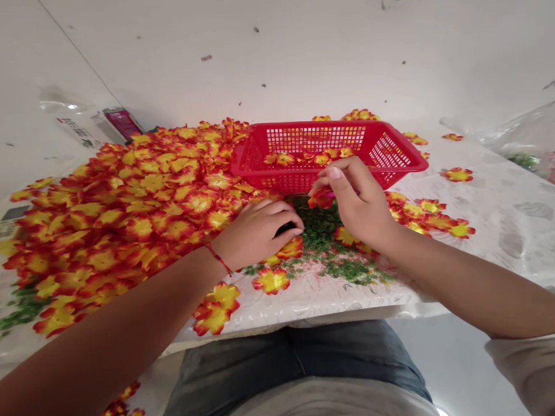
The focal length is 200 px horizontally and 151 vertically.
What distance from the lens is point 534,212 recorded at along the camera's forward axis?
0.351 m

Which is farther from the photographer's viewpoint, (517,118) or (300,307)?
(517,118)

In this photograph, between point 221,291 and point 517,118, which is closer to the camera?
point 221,291

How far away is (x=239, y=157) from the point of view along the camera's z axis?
0.382m

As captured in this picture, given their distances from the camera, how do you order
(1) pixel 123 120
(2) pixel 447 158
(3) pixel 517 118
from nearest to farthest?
(2) pixel 447 158 < (1) pixel 123 120 < (3) pixel 517 118

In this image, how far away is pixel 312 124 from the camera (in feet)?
1.599

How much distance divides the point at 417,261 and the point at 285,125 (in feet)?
1.517

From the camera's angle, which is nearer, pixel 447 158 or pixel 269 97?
pixel 447 158

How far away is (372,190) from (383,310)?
38.9 centimetres

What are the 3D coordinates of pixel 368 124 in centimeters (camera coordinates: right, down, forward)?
(21.8, -26.6, 46.1)

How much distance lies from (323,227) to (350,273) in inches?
3.99

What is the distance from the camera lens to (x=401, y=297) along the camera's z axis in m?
0.261

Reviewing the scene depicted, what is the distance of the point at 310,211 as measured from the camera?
14.39 inches

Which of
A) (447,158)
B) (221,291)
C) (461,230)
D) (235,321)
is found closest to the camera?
(235,321)

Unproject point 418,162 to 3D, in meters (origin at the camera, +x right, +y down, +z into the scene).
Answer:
(0.244, -0.104, 0.326)

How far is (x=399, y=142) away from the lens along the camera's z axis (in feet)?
1.256

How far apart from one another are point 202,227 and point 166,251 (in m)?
0.067

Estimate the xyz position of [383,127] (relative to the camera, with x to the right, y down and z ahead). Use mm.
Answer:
(245, -247, 441)

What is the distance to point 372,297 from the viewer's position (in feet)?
0.857

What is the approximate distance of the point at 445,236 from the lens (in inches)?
12.62

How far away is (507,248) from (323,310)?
33.5cm

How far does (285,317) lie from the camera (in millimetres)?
259

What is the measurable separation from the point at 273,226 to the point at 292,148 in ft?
1.324
